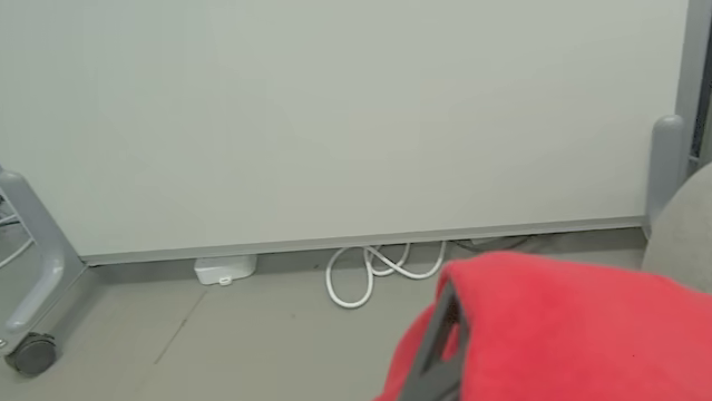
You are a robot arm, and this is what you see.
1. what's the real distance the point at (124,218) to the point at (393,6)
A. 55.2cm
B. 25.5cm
A.
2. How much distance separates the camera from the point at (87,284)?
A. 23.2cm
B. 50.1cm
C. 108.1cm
C.
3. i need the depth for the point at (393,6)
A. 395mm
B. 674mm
B.
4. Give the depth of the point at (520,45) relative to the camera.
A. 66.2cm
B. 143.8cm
A.
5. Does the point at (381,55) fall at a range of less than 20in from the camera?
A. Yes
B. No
B.
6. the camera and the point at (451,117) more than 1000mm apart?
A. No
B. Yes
A.
